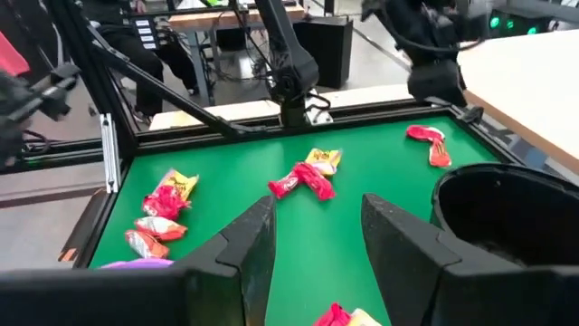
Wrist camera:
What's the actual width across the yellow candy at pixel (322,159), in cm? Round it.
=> 6 centimetres
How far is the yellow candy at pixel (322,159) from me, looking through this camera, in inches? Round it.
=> 22 inches
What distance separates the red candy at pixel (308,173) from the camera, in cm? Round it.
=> 52 centimetres
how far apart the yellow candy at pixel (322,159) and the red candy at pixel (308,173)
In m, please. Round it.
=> 0.05 metres
